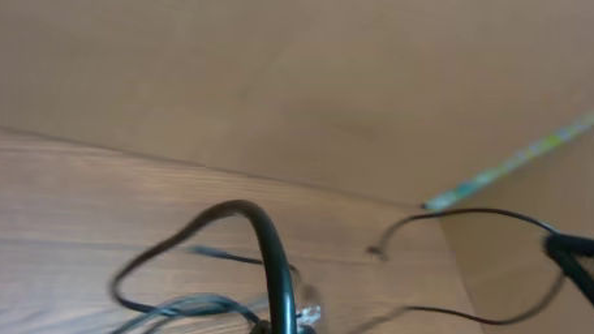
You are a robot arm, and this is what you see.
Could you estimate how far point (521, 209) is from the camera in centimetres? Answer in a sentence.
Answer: The range from the camera to point (521, 209) is 101.5 centimetres.
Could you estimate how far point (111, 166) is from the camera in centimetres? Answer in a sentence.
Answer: The range from the camera to point (111, 166) is 65.9 centimetres.
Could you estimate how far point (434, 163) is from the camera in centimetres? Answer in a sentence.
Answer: The range from the camera to point (434, 163) is 96.2 centimetres.
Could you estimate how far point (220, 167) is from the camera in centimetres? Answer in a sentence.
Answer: The range from the camera to point (220, 167) is 78.4 centimetres.
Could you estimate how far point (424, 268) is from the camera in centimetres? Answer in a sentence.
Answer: The range from the camera to point (424, 268) is 101.3 centimetres.
